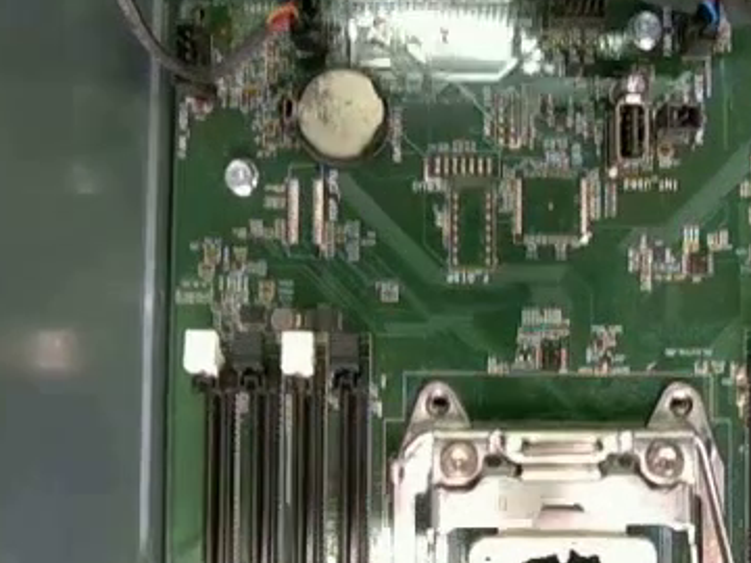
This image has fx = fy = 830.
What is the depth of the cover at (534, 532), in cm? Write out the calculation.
Actual span ~ 7.6 cm
Edge pixels: (391, 532), (727, 532)
Span in pixels = 727 - 391 = 336 px
Distance = focal length * actual span / span in pixels = 830 * 7.6 / 336 = 18.8 cm
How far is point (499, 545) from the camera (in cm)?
18.0
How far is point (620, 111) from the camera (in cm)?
18.4
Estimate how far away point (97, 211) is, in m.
0.161
